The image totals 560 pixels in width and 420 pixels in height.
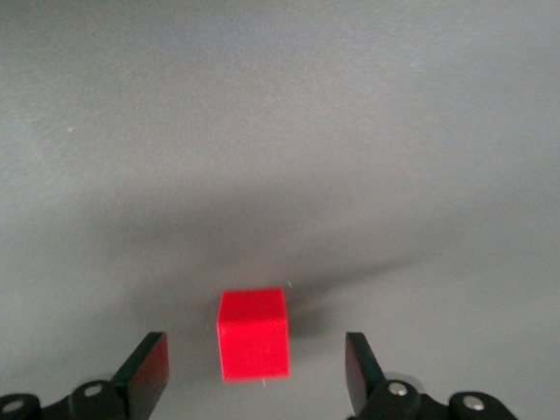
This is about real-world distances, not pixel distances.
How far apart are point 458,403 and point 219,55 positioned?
0.540ft

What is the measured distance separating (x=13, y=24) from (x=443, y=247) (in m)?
0.24

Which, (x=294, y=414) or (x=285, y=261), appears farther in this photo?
(x=294, y=414)

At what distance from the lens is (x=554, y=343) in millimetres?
224

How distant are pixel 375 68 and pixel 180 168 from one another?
0.350ft

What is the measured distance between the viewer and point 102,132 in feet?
0.59

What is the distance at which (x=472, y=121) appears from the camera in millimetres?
191

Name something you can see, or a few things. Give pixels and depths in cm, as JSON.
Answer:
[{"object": "red cube", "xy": [254, 334], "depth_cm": 17.3}]

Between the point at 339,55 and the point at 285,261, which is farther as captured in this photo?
the point at 285,261

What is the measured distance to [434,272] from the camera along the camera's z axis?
8.24 inches

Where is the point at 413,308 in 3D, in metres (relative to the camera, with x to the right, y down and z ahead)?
(0.076, 0.056, 0.214)

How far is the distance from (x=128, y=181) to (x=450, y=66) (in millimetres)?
168

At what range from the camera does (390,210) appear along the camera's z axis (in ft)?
0.66

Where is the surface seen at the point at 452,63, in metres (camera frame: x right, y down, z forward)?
(0.083, -0.071, 0.184)

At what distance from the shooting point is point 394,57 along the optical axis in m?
0.18

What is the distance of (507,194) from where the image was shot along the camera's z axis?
0.20 m

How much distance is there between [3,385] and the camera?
0.685 ft

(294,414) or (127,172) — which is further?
(294,414)
